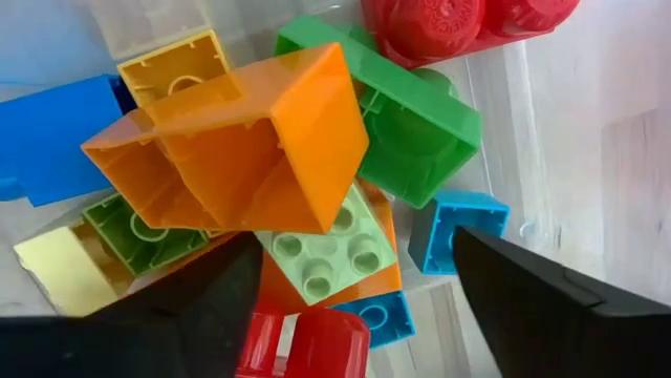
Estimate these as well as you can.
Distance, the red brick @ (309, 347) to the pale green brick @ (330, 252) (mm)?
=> 40 millimetres
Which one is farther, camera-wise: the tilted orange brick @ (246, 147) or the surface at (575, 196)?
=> the surface at (575, 196)
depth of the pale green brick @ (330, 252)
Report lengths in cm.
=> 9.9 centimetres
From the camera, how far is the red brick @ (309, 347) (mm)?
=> 116 millimetres
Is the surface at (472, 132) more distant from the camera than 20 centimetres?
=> no
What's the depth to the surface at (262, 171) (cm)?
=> 8.7 centimetres
